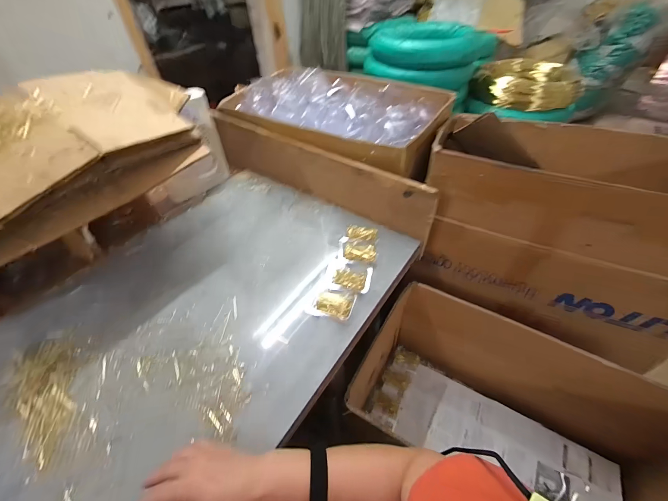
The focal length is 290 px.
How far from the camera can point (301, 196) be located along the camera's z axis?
0.856m

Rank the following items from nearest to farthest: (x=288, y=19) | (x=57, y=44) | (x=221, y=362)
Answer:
1. (x=221, y=362)
2. (x=57, y=44)
3. (x=288, y=19)

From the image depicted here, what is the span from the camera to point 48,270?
0.635m

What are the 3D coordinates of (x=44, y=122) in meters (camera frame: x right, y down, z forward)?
(-0.512, -0.226, 0.516)

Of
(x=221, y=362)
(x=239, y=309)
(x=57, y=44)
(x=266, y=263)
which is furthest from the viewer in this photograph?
(x=57, y=44)

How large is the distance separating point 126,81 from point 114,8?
0.404 metres

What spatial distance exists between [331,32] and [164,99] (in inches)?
43.66

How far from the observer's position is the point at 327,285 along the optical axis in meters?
0.610

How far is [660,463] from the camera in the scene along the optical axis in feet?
1.970

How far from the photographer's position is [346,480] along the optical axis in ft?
1.151

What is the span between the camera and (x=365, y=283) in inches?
23.87

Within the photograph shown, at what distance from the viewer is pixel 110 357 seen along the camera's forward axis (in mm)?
526

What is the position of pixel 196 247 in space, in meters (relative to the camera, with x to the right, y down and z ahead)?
(-0.332, -0.007, 0.706)

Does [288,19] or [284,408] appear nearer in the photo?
[284,408]

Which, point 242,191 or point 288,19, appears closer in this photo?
point 242,191

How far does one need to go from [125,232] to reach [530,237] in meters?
1.022

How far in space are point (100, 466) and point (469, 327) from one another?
75.1cm

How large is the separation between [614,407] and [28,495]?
1.022 metres

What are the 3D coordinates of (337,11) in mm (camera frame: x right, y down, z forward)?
(14, -1123, 1370)

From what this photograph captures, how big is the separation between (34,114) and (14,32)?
0.383 metres

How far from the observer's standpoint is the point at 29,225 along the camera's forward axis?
1.533 feet

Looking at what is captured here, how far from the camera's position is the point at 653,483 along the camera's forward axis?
0.626 metres

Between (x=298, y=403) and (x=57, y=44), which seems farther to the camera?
(x=57, y=44)
